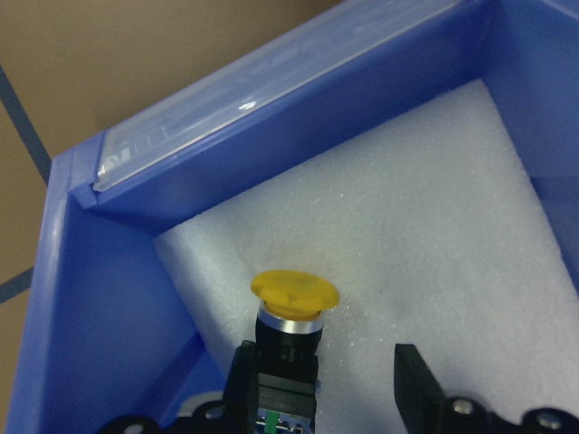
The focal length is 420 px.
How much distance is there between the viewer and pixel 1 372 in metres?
0.243

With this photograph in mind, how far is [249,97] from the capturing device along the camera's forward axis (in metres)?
0.159

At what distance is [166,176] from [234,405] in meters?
0.098

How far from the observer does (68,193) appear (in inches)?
6.82

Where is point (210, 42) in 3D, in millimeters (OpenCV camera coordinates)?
(-43, -91, 218)

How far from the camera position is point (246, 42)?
0.216 meters

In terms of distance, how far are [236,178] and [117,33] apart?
10.9 cm

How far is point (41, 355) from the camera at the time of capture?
134mm

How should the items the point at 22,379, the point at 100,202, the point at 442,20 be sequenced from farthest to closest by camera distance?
the point at 100,202, the point at 442,20, the point at 22,379

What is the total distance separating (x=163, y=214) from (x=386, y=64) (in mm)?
121

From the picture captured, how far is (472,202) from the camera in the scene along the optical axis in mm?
193

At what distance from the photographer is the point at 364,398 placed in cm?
19.7

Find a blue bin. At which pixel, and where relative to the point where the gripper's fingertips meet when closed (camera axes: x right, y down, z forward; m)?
[80,316], offset (-0.090, -0.021, -0.006)

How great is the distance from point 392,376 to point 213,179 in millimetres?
123

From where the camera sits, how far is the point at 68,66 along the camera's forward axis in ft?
0.734

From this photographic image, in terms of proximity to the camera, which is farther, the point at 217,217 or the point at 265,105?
the point at 217,217

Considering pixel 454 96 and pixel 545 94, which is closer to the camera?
pixel 545 94

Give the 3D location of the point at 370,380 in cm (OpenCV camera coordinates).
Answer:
(3.6, 7.7, 19.7)

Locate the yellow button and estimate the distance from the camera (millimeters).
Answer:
[292,313], 175 millimeters
